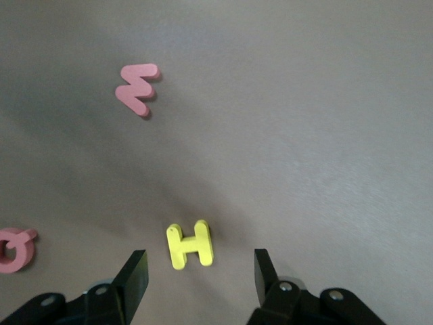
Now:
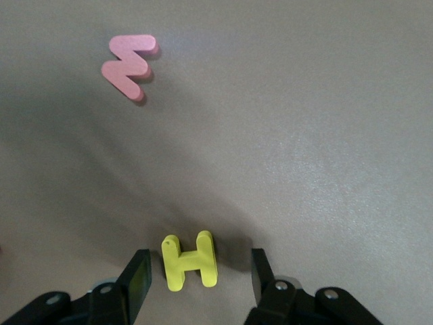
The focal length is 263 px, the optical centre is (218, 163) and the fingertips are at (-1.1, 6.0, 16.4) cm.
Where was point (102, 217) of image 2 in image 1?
[118, 210]
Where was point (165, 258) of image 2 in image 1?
[169, 242]
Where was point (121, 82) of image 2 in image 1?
[131, 102]
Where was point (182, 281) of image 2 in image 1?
[184, 261]
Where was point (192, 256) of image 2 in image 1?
[192, 241]
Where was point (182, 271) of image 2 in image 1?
[183, 253]
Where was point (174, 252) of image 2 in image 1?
[177, 237]
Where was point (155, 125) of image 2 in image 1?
[159, 135]
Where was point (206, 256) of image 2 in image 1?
[203, 241]
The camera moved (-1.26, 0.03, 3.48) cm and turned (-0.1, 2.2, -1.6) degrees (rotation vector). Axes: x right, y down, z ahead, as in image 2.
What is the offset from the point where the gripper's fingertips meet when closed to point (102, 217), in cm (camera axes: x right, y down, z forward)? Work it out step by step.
Same point in image 1: (118, 210)
Lens distortion: small, but the parallax is too slight for a reliable depth
Depth ≈ 15.8 cm
Right of the camera = (x - centre x) × depth / focal length = (102 - 218) × 15.8 / 263 = -7.0 cm
Down from the camera = (y - centre y) × depth / focal length = (217 - 163) × 15.8 / 263 = 3.2 cm
From the fingertips = (right, down, depth) - fingertips = (-7.0, 3.2, 15.8) - (-1.1, 6.0, 16.4) = (-5.9, -2.8, -0.6) cm
Between the fingers? no
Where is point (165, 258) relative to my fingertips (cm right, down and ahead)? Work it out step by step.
Same point in image 1: (169, 242)
Lens distortion: small
With the camera's turn undone = (169, 242) rotated by (0.1, -2.2, 1.6) degrees = (156, 241)
Shift in y = 241 - 258 = -17 px
Pixels from centre = 241 - 163 = 78 px
Depth = (focal length × move down - pixels from centre × move ahead) / shift = (263 × 0.03 - 78 × 3.48) / (-17) = (7.89 - 271.44) / (-17) = -263.55 / (-17) = 15.5 cm
Right of the camera = (x - centre x) × depth / focal length = (165 - 218) × 15.5 / 263 = -3.1 cm
Down from the camera = (y - centre y) × depth / focal length = (258 - 163) × 15.5 / 263 = 5.6 cm
From the fingertips = (right, down, depth) - fingertips = (-3.1, 5.6, 15.5) - (-1.1, 6.0, 16.4) = (-2.0, -0.4, -0.9) cm
Between the fingers? maybe
